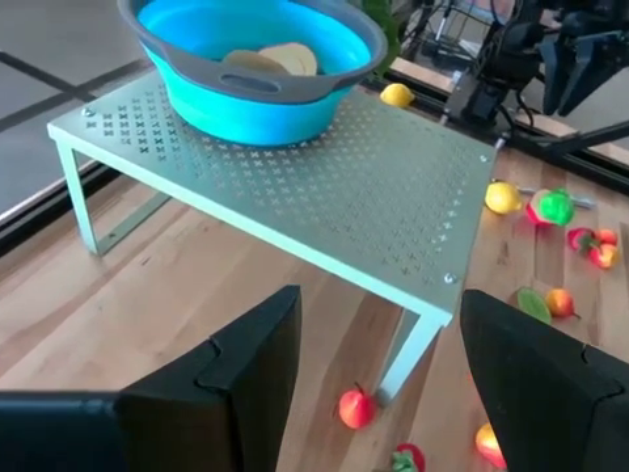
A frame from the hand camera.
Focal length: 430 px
### By what amount is the point at (139, 67) deeper than the point at (590, 374)? Roughly is fine.
222 centimetres

### How far into the scene is the point at (429, 369), counting from the camera? Roughly is fine.
41 centimetres

### How far is the point at (533, 412) from where the picture was taken? Roughly is fine.
7 centimetres

### The point at (429, 369) and the point at (340, 295): distance? Roughly is fine.
12 centimetres

### If you measured from the camera, would the point at (452, 122) or the point at (340, 295) be closer?
The point at (340, 295)

### At what distance from the camera does the point at (515, 249) appear? Roughly is fine.
55 centimetres

